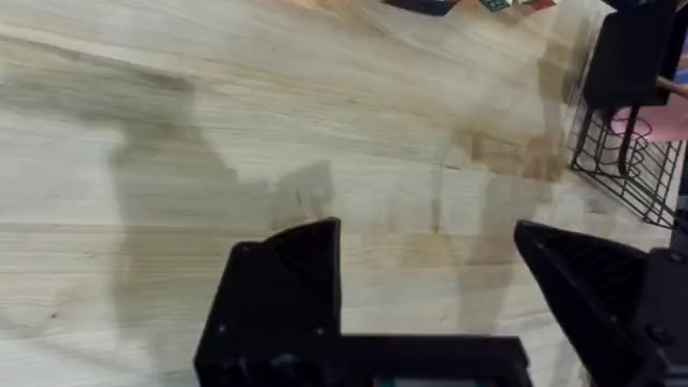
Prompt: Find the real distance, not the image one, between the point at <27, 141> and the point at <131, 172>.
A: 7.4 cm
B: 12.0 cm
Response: A

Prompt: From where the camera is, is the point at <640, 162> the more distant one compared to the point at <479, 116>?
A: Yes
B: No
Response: A

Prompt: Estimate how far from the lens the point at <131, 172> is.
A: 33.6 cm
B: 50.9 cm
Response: A

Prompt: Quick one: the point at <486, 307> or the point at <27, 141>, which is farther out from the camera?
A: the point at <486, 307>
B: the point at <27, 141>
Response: A

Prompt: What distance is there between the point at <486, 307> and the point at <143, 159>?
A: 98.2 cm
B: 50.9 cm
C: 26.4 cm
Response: B

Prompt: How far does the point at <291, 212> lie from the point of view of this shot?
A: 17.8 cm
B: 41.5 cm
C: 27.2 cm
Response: B

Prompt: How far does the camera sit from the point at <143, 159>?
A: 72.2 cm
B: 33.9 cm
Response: B

